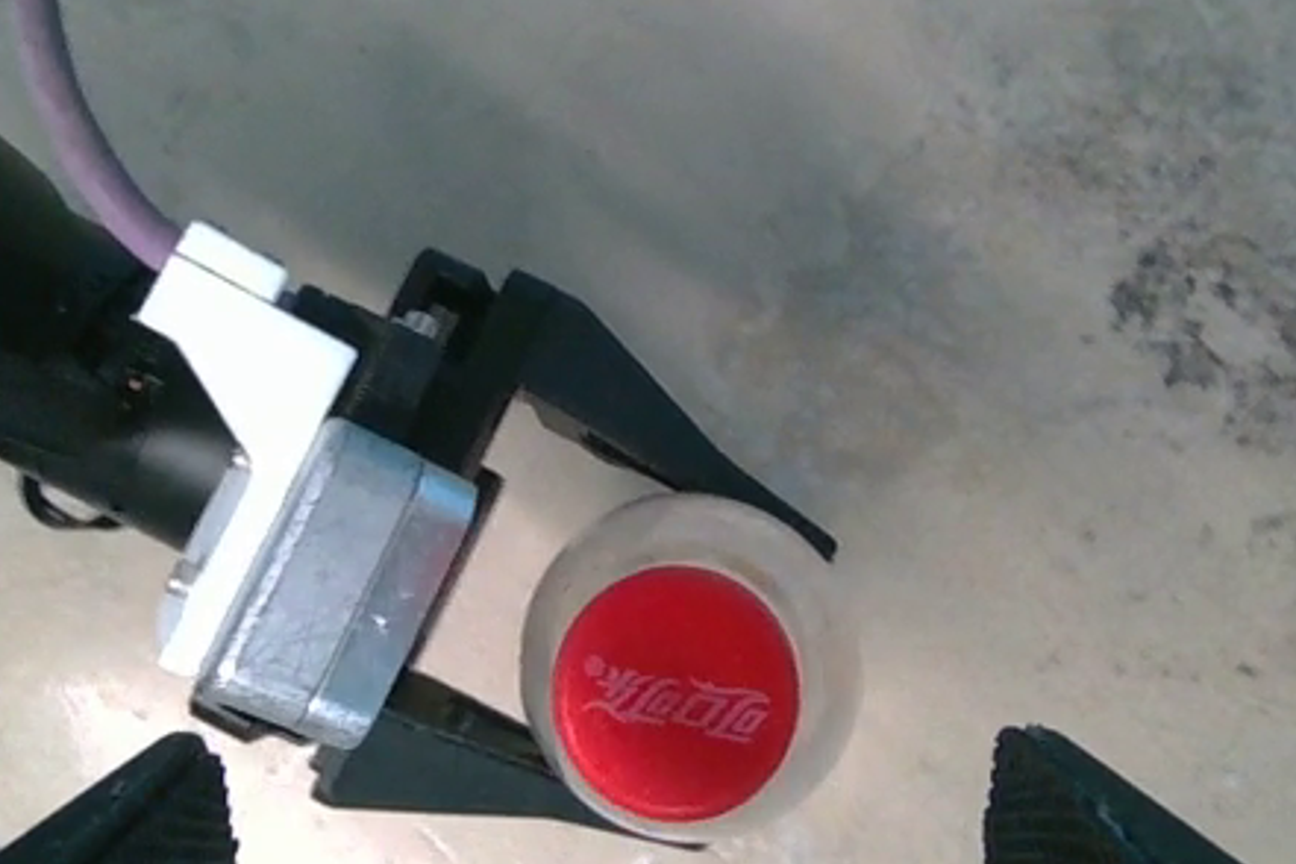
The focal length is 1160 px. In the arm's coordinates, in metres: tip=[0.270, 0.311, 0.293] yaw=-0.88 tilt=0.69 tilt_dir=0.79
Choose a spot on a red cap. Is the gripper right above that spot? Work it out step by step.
Red cap: at (680, 671)
Spot straight below the gripper: (637, 748)
Offset right in the image ≈ 0.005 m
Offset up in the image ≈ 0.009 m
Image right, in the arm's axes = (cos(yaw), sin(yaw)) = (cos(-0.88), sin(-0.88)) = (0.637, -0.771)
Image up, in the arm's axes = (-sin(yaw), cos(yaw)) = (0.771, 0.637)
Move = offset right · image right + offset up · image up = 0.005 · (0.637, -0.771) + 0.009 · (0.771, 0.637) = (0.010, 0.002) m
New position = tip + move = (0.270, 0.311) + (0.010, 0.002) = (0.280, 0.313) m
Length of the move = √(0.010² + 0.002²) = 0.010 m
Lined up (within 0.02 m)? 0.010 < 0.02, so yes
